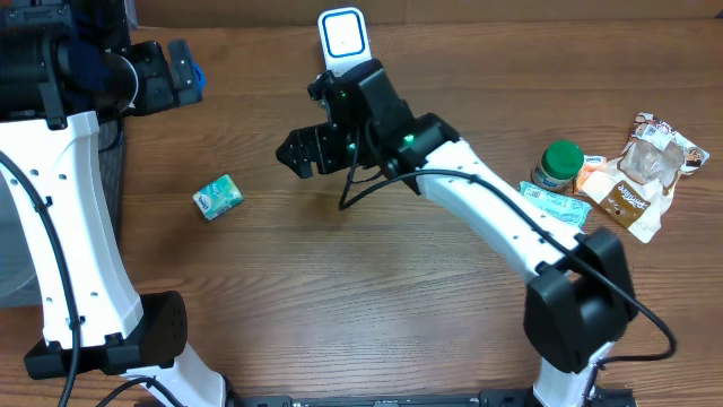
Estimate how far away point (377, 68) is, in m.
0.60
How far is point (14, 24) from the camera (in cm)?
35.1
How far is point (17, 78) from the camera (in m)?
0.34
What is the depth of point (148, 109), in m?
0.52
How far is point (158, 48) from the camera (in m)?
0.52
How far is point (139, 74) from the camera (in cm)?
50.7
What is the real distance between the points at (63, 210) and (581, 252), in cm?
43.7
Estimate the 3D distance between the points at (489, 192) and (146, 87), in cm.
36.1
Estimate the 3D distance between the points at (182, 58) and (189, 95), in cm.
3.8
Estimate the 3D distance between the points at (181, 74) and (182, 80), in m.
0.007
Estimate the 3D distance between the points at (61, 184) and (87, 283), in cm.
7.6
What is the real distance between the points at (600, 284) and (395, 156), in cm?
24.6
